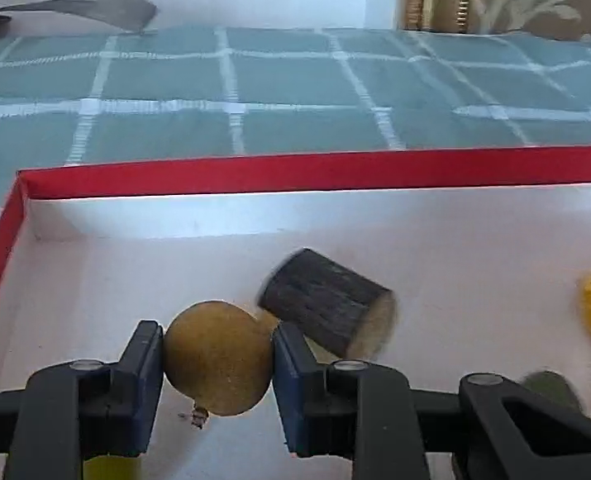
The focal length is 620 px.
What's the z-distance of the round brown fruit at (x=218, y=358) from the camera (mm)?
Depth: 134mm.
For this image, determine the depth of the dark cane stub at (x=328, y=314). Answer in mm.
185mm, roughly.
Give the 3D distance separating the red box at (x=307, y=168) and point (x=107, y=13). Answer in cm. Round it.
It's about 32cm.
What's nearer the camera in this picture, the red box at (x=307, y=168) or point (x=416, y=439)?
The nearer one is point (x=416, y=439).
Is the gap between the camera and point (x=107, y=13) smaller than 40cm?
no
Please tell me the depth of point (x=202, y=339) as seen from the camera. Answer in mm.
Depth: 135mm.
